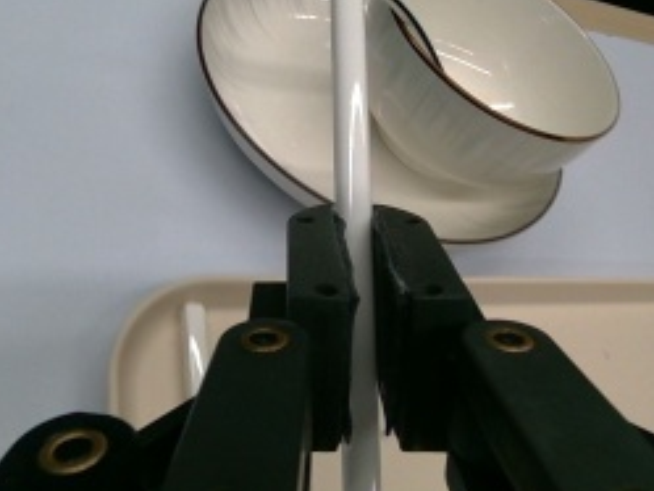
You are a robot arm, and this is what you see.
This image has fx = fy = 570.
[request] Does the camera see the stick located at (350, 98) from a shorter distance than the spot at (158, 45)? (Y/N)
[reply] Y.
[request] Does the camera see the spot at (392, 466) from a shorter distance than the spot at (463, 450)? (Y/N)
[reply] N.
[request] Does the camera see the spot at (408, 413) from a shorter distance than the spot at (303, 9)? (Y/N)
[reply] Y.
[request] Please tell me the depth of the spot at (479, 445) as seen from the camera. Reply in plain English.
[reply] Approximately 7.4 centimetres.
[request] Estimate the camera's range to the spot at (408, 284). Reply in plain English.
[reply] About 8.4 centimetres.
